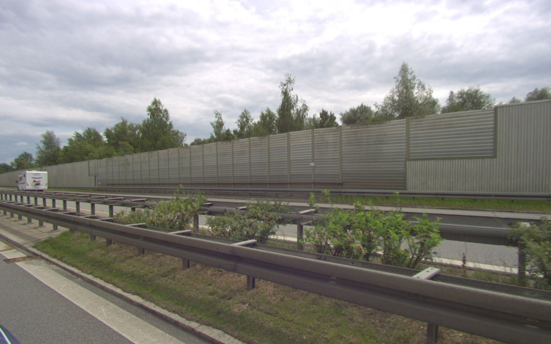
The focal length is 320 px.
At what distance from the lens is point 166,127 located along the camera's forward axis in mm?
50911

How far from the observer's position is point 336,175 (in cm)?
2048

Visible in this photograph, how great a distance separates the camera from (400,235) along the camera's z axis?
3.40 meters

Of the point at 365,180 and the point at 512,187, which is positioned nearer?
the point at 512,187

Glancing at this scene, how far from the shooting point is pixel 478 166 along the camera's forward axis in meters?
15.9

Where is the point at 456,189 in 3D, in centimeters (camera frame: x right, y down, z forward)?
(900, 85, 1649)

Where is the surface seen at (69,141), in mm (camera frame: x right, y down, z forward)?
(-43607, -6383, 67398)

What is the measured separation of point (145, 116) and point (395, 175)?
137ft

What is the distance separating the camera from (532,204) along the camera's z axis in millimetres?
13499

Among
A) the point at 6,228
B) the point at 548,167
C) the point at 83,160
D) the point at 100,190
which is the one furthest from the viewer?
the point at 83,160

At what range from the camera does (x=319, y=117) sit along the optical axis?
175 ft

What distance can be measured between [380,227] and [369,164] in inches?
634

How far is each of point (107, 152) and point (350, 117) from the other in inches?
1996

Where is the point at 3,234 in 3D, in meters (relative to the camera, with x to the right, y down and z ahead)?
(-7.66, 1.71, 8.82)

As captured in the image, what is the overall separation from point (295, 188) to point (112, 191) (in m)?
27.1

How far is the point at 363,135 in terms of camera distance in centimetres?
1946

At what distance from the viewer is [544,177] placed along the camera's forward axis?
14.5 m

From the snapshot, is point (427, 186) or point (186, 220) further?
point (427, 186)

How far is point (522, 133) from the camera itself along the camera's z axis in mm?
14951

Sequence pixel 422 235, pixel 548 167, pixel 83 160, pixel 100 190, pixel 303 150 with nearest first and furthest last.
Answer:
pixel 422 235, pixel 548 167, pixel 303 150, pixel 100 190, pixel 83 160

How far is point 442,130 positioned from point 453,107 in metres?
50.5

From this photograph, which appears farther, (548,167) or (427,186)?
(427,186)

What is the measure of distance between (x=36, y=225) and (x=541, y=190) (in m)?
19.7
